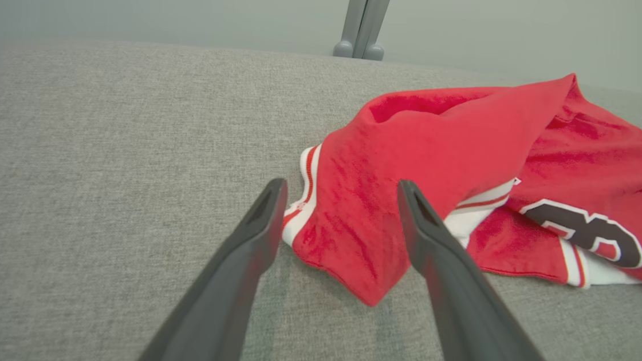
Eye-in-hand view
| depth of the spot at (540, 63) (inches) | 26 |
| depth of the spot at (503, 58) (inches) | 25 |
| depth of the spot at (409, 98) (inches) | 6 |
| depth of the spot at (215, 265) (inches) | 3 |
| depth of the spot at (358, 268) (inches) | 5 |
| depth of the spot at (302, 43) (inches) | 21 |
